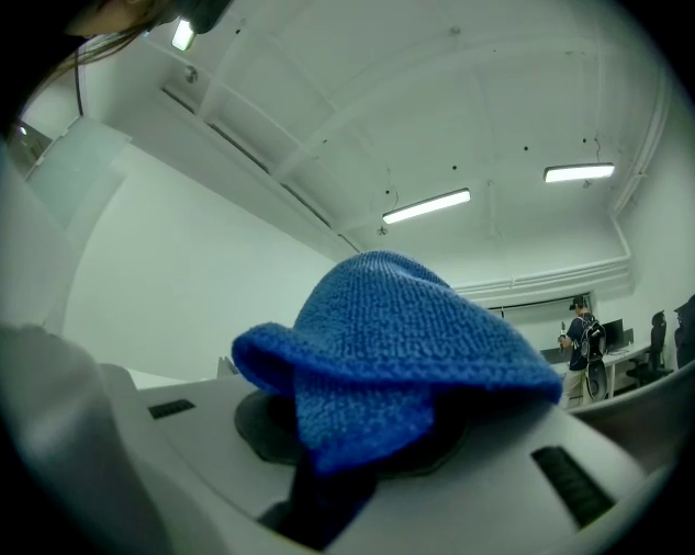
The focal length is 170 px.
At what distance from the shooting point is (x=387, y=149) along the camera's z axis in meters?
1.835

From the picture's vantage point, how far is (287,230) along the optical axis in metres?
2.514

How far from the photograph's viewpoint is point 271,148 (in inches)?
80.24

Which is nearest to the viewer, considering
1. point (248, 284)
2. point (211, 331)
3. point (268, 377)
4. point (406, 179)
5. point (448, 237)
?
point (268, 377)

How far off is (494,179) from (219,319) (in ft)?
12.341

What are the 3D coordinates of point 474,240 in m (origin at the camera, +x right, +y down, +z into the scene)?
(2.299, -0.655, 2.513)

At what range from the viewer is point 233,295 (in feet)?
5.208

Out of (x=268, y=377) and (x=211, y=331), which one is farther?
(x=211, y=331)

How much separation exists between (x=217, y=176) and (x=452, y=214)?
364.9 centimetres

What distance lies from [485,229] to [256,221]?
3710mm

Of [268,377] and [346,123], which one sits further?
[346,123]

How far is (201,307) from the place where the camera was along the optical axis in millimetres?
1309

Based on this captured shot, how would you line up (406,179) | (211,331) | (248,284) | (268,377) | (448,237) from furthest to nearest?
(448,237)
(406,179)
(248,284)
(211,331)
(268,377)

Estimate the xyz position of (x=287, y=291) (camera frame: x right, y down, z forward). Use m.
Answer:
(-0.799, 0.184, 2.134)

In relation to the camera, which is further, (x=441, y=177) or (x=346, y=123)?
(x=441, y=177)

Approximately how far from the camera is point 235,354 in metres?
0.065

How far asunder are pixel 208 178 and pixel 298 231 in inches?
61.49

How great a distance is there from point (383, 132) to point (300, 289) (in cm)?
235.5

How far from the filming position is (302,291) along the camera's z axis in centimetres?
232.9

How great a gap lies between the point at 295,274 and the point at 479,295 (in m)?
2.923

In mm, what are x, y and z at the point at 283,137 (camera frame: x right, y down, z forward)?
(-924, -1983, 1859)

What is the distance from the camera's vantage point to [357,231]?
3.485 m

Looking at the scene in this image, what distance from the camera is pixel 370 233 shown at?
343.6 cm
